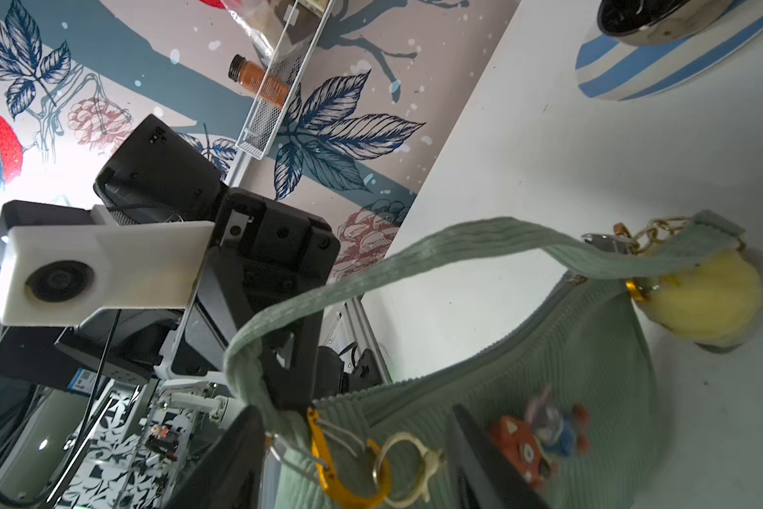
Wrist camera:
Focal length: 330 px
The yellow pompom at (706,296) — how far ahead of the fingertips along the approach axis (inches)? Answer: 3.2 in
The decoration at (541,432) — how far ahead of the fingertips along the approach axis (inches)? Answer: 1.7 in
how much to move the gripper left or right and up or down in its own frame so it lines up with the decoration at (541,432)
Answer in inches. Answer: 3.6 in to the right / 2.6 in down
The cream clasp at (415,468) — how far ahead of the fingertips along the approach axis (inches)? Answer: 0.5 in
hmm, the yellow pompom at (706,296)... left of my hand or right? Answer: Right
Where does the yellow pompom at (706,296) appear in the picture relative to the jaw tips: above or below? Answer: Above
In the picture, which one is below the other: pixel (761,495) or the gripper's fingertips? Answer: Pixel (761,495)
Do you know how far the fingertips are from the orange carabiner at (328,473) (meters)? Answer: 0.026 m
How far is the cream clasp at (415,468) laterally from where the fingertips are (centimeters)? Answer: 2.3 cm to the right
